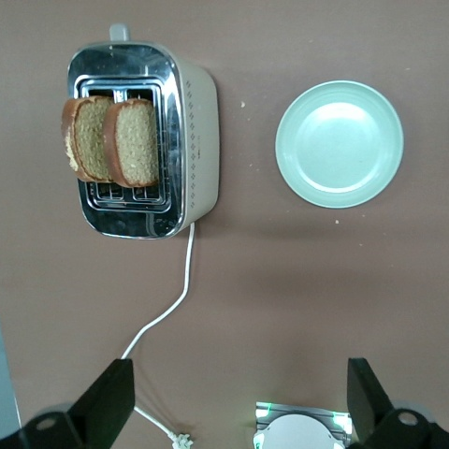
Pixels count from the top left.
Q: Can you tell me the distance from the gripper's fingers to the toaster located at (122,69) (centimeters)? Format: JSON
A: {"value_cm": 41.2}
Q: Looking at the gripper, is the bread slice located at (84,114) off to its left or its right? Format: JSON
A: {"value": "left"}
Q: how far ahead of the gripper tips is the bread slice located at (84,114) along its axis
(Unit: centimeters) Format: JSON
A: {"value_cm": 28.5}
